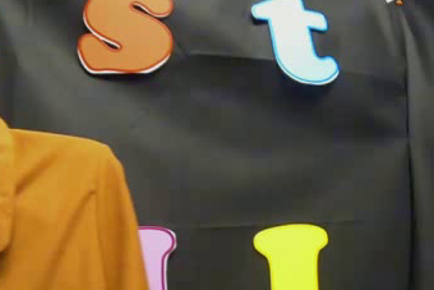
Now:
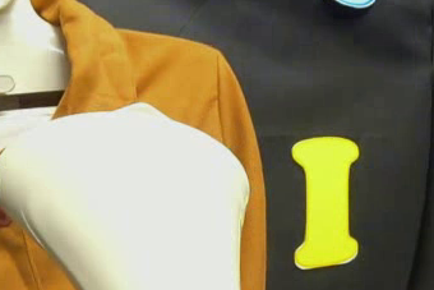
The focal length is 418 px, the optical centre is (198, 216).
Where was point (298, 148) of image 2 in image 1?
[259, 238]
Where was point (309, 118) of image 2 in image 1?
[272, 206]
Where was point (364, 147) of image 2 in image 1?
[334, 232]
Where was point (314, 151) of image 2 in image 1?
[278, 239]
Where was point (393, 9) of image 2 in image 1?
[361, 81]
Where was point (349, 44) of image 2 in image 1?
[312, 124]
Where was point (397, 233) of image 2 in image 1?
out of view
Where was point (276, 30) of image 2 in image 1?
[234, 116]
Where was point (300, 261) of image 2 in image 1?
out of view
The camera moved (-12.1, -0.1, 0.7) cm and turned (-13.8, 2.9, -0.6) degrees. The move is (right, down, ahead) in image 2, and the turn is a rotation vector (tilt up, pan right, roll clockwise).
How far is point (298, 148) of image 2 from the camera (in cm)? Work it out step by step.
In image 1: (259, 238)
Lens distortion: too large to triangulate
Depth ≈ 83.9 cm
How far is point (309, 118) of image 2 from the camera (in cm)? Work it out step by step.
In image 1: (272, 206)
Lens distortion: too large to triangulate
Depth ≈ 83.4 cm
